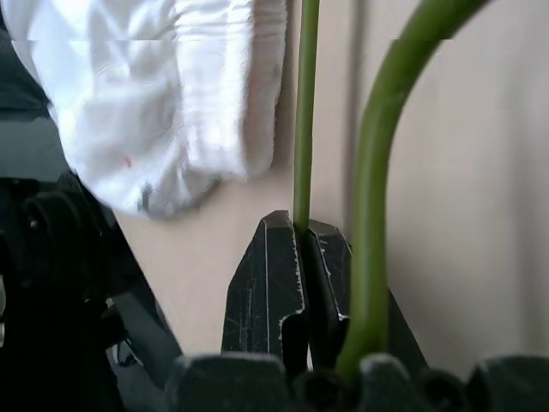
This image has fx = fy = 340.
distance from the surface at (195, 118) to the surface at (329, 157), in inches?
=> ~1.8 in.
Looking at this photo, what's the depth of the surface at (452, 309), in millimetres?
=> ~84 mm.
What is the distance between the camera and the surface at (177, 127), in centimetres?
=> ~12.6 cm.
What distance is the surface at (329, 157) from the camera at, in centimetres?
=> ~10.2 cm.
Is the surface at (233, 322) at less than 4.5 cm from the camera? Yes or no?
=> No.
